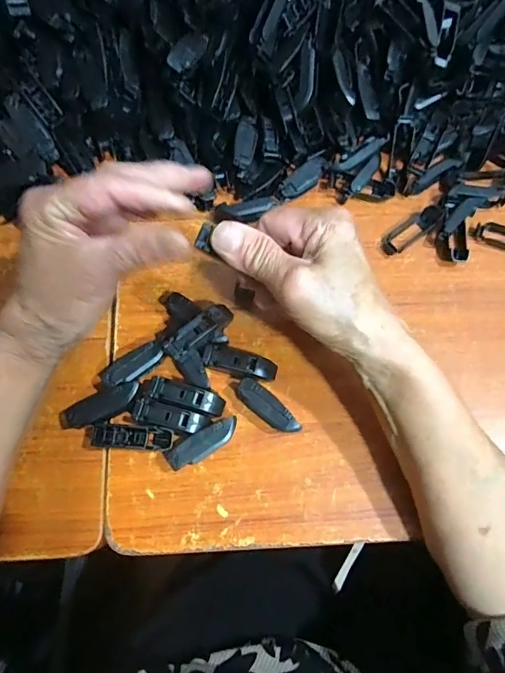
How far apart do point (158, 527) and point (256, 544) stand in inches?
2.74

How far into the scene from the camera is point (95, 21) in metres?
0.359

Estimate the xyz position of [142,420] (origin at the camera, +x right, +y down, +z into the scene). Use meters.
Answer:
(-0.077, 0.060, 0.307)

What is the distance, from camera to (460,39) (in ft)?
1.193

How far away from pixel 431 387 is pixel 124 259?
0.193 metres

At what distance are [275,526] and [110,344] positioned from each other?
0.605 ft

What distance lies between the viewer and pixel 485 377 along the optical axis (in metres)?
0.336

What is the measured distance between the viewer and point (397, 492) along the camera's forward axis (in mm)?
302

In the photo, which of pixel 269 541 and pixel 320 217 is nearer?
pixel 320 217

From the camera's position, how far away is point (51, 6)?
351 mm

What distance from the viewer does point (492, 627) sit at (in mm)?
246

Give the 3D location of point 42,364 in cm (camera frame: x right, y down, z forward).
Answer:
(-13.3, 1.9, 28.1)

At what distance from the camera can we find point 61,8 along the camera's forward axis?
35.2 centimetres

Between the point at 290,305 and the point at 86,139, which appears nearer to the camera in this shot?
the point at 290,305

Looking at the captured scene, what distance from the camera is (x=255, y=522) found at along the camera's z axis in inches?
11.77

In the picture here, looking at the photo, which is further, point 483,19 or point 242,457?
point 483,19

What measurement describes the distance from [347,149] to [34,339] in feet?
0.927

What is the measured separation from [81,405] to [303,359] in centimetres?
16.5

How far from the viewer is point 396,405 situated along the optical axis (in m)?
0.263

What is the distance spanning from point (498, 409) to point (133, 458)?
27.9 centimetres

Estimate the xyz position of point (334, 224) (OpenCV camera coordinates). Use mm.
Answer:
(47, -63, 254)

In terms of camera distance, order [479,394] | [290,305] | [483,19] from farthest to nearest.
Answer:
[483,19] > [479,394] > [290,305]

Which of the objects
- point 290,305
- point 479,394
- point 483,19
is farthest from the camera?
point 483,19
